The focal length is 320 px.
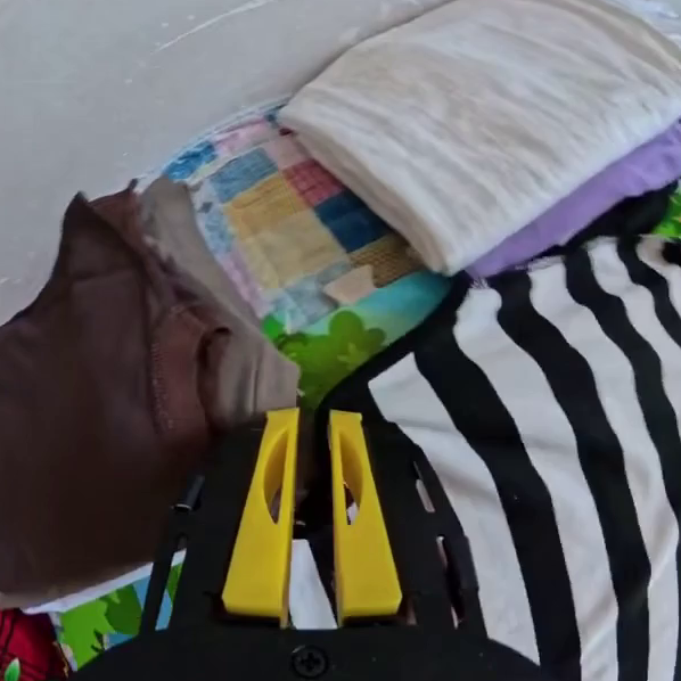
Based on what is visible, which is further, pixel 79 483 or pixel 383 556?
pixel 79 483

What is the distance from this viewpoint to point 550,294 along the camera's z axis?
0.960 feet

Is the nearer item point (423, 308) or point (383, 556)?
point (383, 556)

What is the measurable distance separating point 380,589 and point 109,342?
0.293 m

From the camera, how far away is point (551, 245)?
0.275 metres

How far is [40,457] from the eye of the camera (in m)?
0.239

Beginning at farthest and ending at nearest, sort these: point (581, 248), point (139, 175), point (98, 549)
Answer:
point (139, 175), point (581, 248), point (98, 549)

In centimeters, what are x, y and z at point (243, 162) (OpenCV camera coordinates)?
(-14.8, -29.2, 46.7)

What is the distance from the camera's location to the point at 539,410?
0.249 m

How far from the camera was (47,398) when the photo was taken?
26.8cm

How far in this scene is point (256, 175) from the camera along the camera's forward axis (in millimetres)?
450

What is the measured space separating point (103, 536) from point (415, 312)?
0.387 meters

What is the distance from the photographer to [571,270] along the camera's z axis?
29.6 centimetres

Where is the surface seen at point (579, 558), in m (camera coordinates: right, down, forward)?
(0.230, 0.185, 0.201)

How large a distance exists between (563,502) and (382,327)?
24.6 cm

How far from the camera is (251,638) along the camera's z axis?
38 millimetres

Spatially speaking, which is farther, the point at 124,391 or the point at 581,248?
the point at 581,248

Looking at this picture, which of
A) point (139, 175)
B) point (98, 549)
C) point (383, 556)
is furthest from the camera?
point (139, 175)

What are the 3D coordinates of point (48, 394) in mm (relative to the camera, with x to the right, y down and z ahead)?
(-335, 43, 269)

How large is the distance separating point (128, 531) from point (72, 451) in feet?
0.340

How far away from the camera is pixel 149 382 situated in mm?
221

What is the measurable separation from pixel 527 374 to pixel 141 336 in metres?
0.336

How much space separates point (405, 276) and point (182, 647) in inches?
13.93
